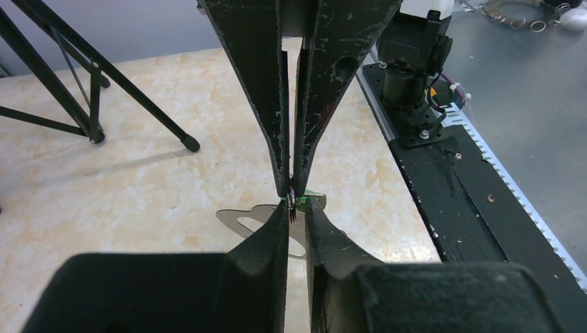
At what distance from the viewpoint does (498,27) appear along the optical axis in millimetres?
603

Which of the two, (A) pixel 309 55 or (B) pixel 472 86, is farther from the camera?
(B) pixel 472 86

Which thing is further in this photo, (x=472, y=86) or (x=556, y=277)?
(x=472, y=86)

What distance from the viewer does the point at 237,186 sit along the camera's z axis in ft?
1.32

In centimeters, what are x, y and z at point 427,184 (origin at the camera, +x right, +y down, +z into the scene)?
(16.7, 2.3, 38.5)

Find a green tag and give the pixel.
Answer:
(315, 199)

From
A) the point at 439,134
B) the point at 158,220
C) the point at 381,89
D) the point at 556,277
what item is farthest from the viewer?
the point at 381,89

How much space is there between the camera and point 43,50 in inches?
24.39

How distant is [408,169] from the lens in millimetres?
402

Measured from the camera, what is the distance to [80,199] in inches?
15.87

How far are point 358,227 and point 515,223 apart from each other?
17.9 centimetres

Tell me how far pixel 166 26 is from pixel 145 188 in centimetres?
39.8

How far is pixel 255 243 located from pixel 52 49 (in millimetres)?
779

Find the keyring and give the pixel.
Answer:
[293,201]

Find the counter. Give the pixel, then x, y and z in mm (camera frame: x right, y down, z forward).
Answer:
(138,194), at (-216, 38, 402)

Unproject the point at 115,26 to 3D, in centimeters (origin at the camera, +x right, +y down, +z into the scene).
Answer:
(-37.7, -28.8, 61.0)

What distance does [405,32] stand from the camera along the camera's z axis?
36.0cm

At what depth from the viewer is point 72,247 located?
360 millimetres

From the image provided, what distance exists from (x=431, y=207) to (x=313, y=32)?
336 millimetres

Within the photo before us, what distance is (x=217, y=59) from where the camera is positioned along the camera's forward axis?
0.59 m
